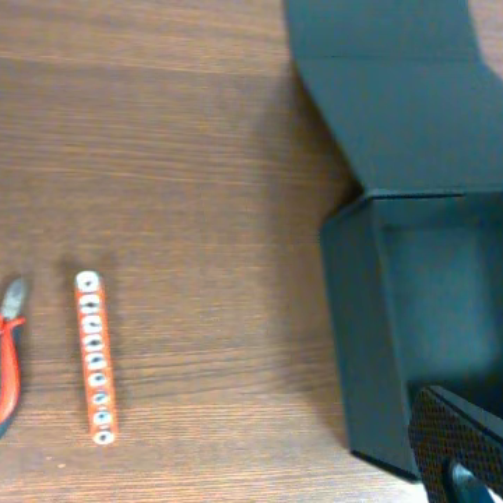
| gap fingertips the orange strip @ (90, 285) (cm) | 24.1 |
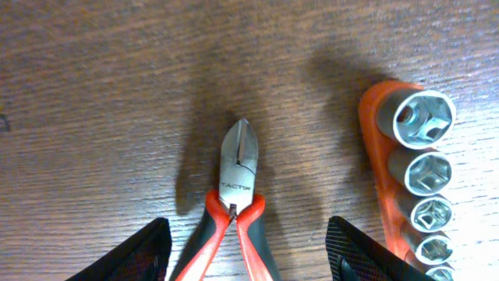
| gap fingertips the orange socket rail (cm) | 5.5 |
